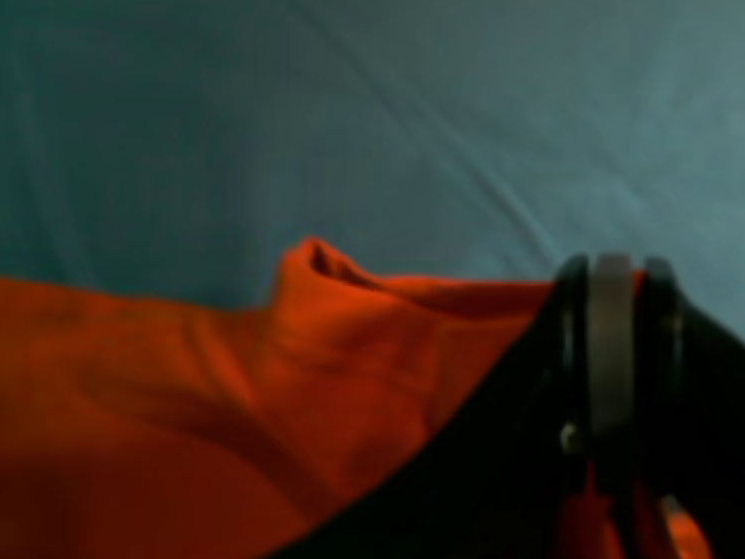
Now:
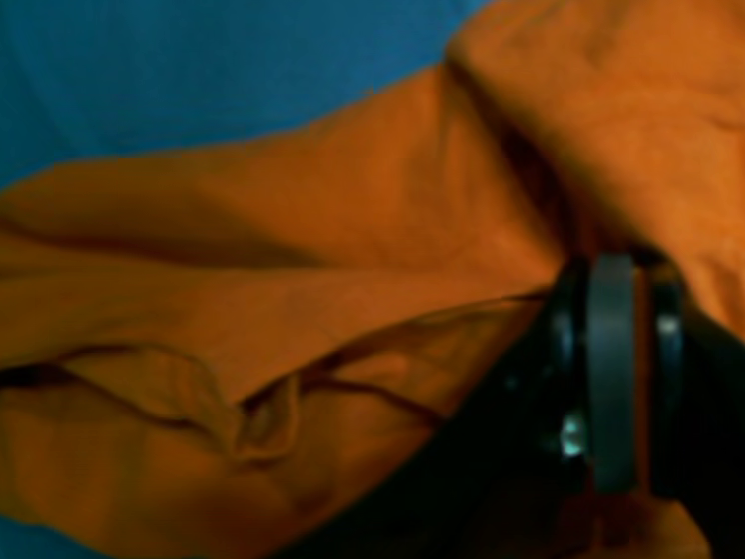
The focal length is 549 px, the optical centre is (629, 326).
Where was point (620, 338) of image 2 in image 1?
moved
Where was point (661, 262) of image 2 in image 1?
moved
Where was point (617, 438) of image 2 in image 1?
moved
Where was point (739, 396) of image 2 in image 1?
on the gripper
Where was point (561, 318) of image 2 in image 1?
on the gripper
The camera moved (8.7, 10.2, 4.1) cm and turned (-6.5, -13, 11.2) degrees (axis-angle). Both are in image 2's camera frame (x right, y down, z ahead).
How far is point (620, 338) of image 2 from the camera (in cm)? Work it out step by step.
In image 1: it moved, so can't triangulate
Depth by eye ≈ 9.2 cm
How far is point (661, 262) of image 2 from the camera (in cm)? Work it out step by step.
In image 1: it moved, so can't triangulate
Depth by eye ≈ 10.9 cm
